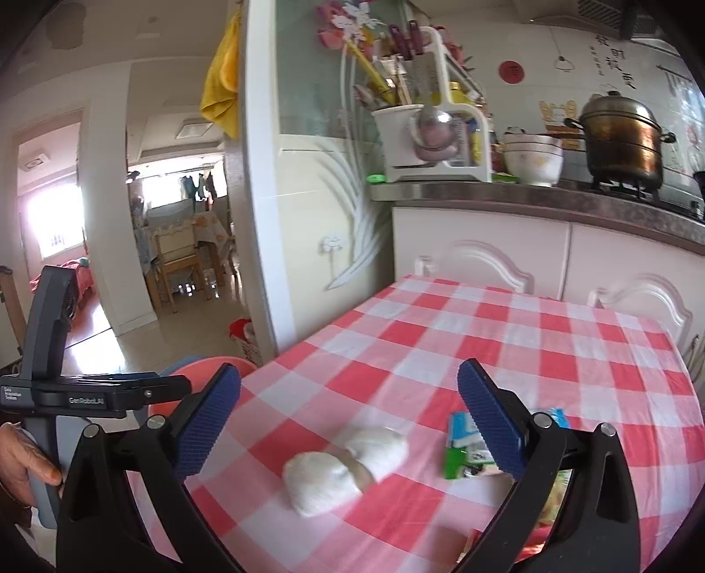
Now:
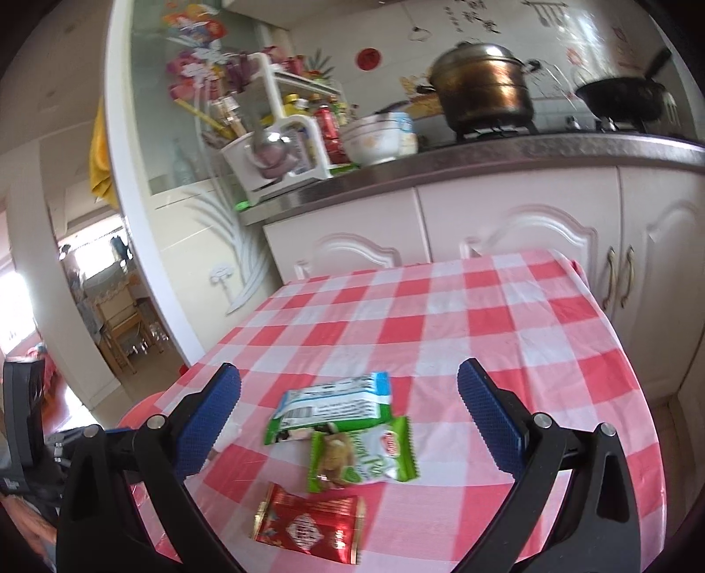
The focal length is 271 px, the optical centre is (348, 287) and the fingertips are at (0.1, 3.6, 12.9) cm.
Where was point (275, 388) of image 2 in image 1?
[435, 405]
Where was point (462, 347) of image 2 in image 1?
[612, 397]
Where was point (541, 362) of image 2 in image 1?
[662, 424]
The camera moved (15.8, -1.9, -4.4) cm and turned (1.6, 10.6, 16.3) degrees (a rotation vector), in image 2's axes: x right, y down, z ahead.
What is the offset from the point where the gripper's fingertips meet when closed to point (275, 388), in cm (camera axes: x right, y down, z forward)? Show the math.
Match in image 1: (435, 405)
Lens distortion: too large to triangulate
Depth by eye ~ 29.5 cm
Right of the camera ~ -8.6 cm
Down from the camera ~ 11.9 cm
From the fingertips = (right, down, depth) - fingertips = (-8.6, 11.9, 29.5) - (0.1, 3.6, 12.9) = (-8.7, 8.3, 16.6) cm
Between the fingers? no
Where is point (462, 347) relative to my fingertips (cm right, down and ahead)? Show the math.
Match in image 1: (612, 397)
Lens distortion: too large to triangulate
Depth by eye ~ 26.3 cm
Right of the camera ~ 12.0 cm
Down from the camera ~ 6.3 cm
From the fingertips = (right, down, depth) - fingertips = (12.0, 6.3, 26.3) - (0.1, 3.6, 12.9) = (11.9, 2.7, 13.4) cm
Between the fingers? no
